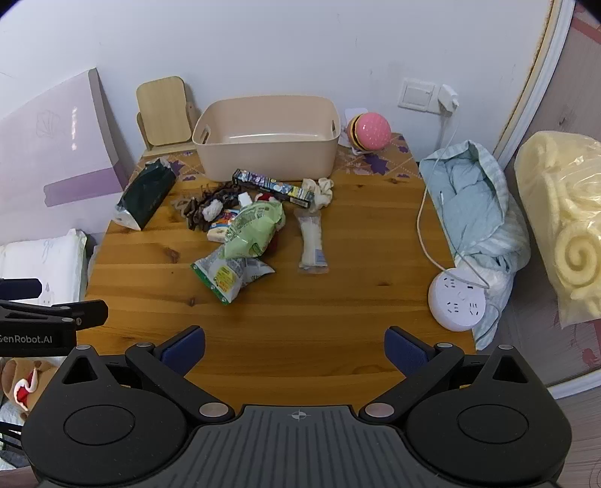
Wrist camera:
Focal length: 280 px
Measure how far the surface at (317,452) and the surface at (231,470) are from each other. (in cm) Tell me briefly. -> ~1.7 centimetres
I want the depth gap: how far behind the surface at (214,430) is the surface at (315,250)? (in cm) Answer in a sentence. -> Depth difference is 37.1 centimetres.
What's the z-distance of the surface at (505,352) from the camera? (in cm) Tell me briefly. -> 6.9 centimetres.
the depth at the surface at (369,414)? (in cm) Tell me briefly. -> Around 5.5 centimetres.
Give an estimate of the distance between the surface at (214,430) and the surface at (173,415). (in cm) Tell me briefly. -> Looks like 1.0 centimetres.
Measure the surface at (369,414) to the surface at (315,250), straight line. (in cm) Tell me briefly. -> 36.9 centimetres
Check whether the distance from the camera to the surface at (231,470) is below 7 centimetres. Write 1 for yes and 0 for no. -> 1
